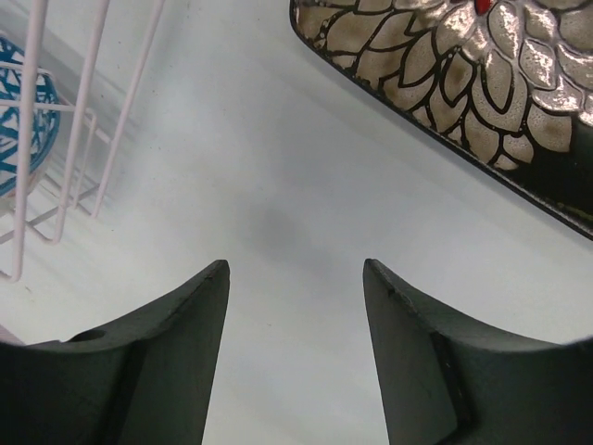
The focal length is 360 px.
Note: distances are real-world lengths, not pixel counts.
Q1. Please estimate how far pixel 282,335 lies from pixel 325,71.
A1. Approx. 16.3 centimetres.

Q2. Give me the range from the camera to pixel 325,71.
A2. Approx. 15.5 centimetres.

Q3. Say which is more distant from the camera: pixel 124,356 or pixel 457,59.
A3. Pixel 457,59.

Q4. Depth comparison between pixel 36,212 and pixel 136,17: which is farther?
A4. Pixel 36,212.

